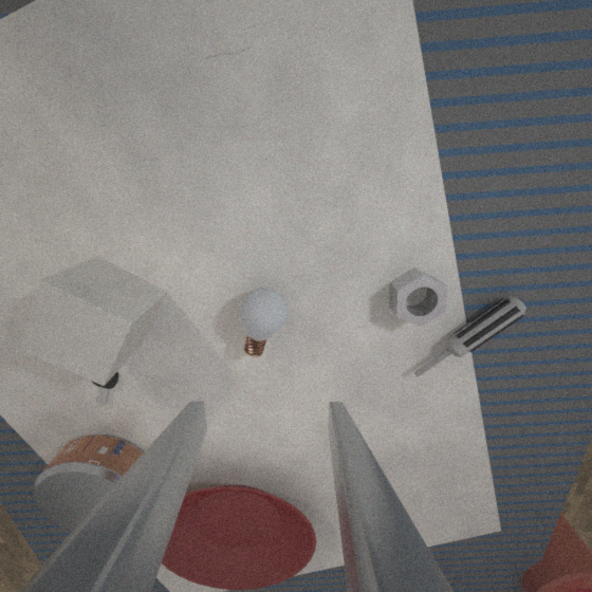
Lateral offset, tool tip to the can near column 82, row 477 in millimetres? Positive means left. 153
What is the up/down distance the TCP must travel in the tool frame to align with the can near column 82, row 477 in millimetres? Count down as positive. 136
nearest to the jaws — point column 409, row 186 or the bulb near column 261, row 317? bulb near column 261, row 317
From the fingertips, how would one move along the gripper's axes to arrive at the plate near column 238, row 538 in millimetres? Use signs: + is left and down and forward. 50, 269, 117
Please report the left/right offset of the nut near column 424, row 307 from the gripper. Report lengths in millimetres. Count left as positive. -98
Is the key near column 106, row 389 less than 500mm away from the gripper tips or not? Yes.
How much left-right adjustment before the fingers are lined up with the screwdriver near column 480, row 330 in millimetres? Positive means left. -137
Work out how far left or right point column 570, row 223 is from the claw. Report lengths in millimetres. Positive means left. -188
